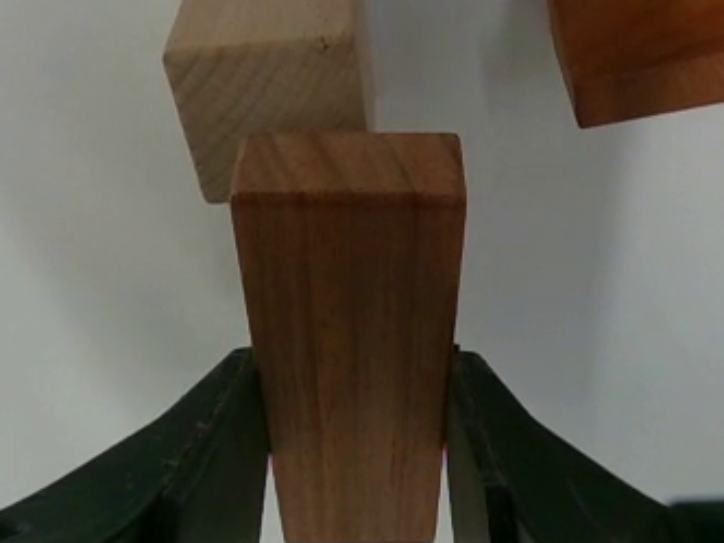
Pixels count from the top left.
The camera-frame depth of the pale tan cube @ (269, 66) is 13.0cm.
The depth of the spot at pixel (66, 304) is 20.8cm.
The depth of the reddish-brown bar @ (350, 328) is 12.3cm.
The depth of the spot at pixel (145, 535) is 7.5cm.
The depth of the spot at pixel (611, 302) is 20.4cm.
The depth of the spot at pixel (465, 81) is 16.4cm.
